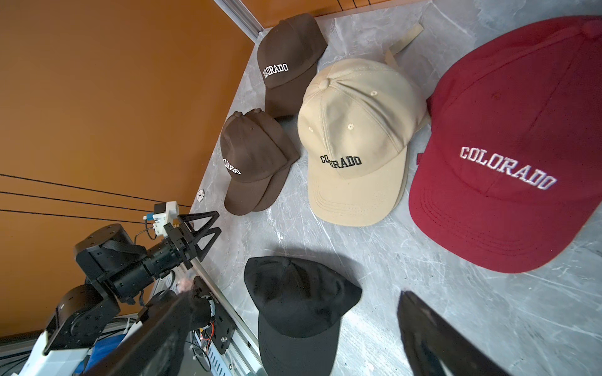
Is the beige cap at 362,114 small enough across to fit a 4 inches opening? no
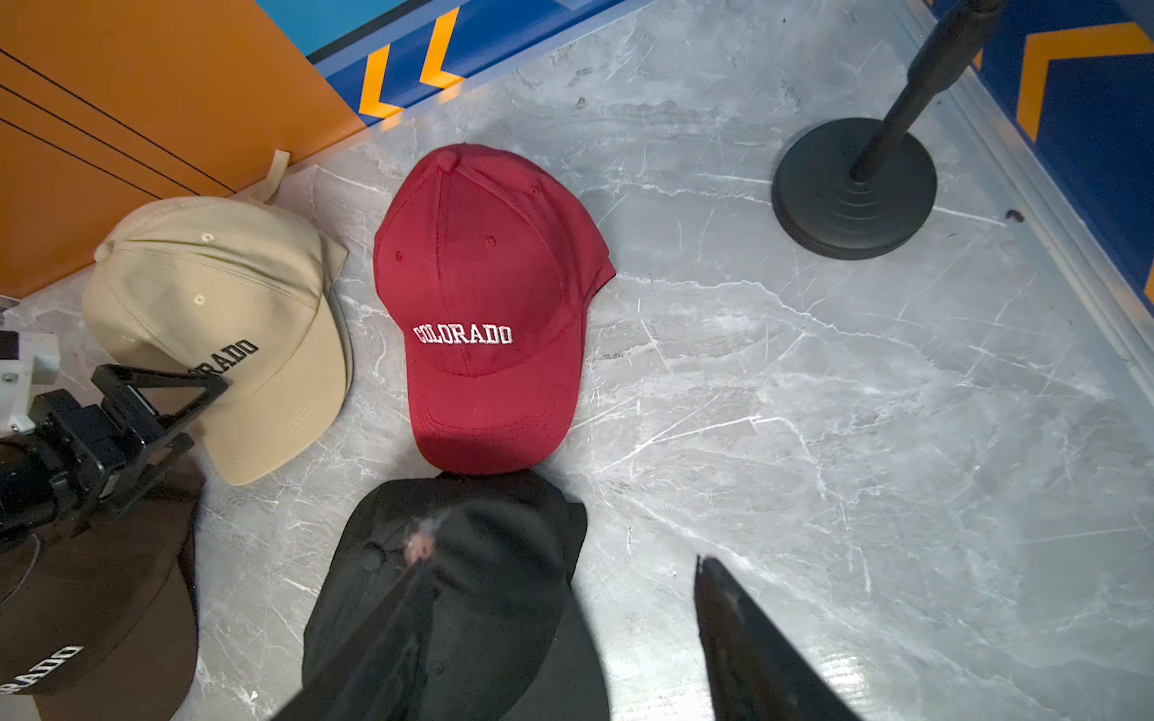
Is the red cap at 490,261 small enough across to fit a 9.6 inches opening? yes
